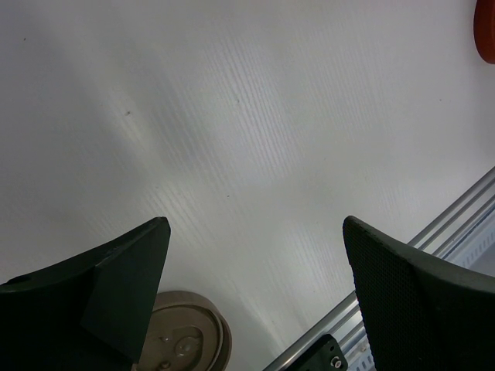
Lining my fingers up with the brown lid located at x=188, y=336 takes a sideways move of 5.8 centimetres to the left.
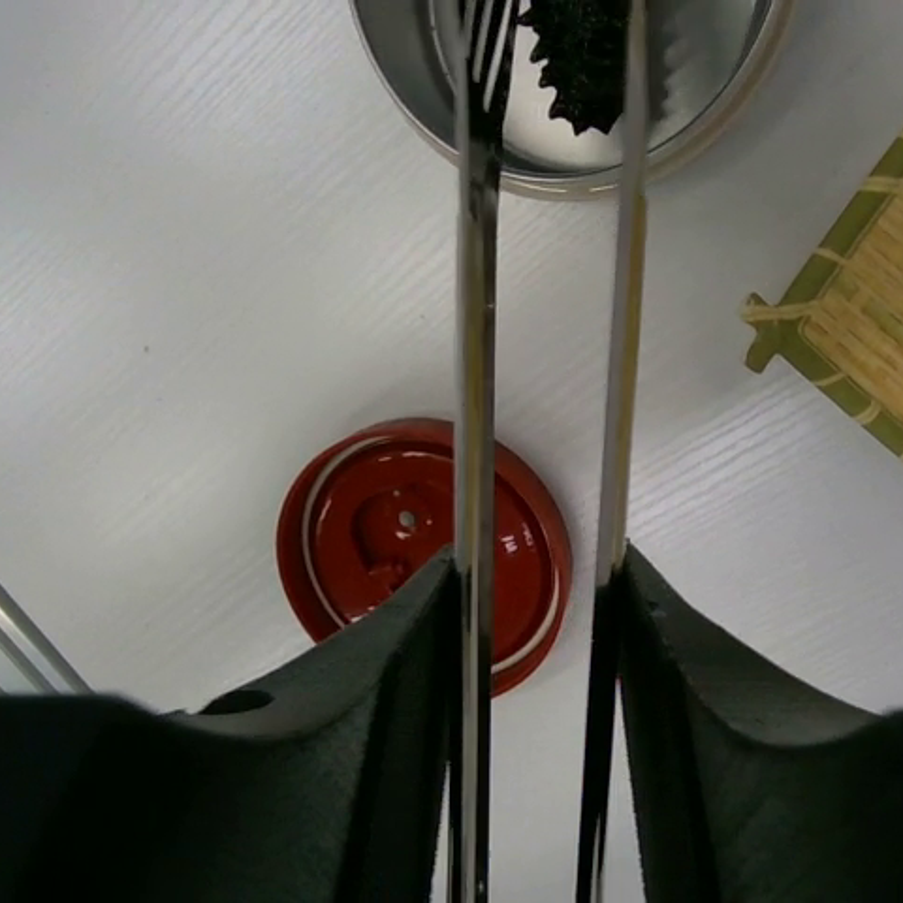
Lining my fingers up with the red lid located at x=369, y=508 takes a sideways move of 6.9 centimetres to the left.
